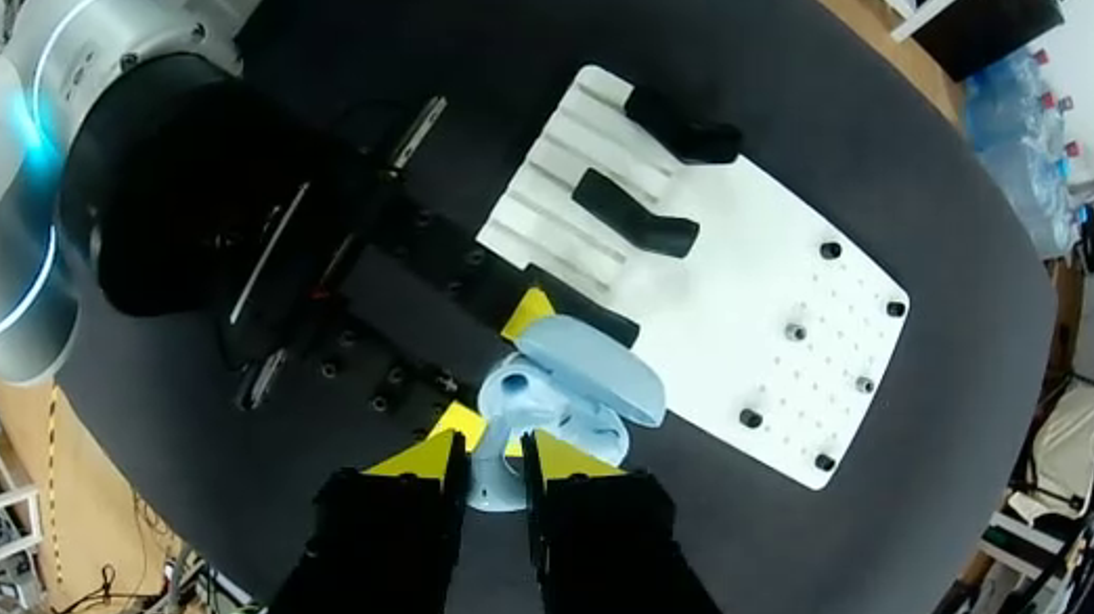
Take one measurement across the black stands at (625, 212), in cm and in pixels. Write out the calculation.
Real span ≈ 6.6 cm
Endpoints: (575, 186), (690, 247)
Apparent span = sqrt((690 - 575)^2 + (247 - 186)^2) = 130 px
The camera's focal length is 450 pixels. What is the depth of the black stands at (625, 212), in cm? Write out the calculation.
Distance = focal length * real span / apparent span = 450 * 6.6 / 130 = 22.8 cm
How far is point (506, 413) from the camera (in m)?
0.13
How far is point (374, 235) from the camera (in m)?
0.14
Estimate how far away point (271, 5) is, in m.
0.27
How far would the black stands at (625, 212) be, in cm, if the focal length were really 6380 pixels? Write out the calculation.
Distance = focal length * real span / apparent span = 6380 * 6.6 / 130 = 323.9 cm
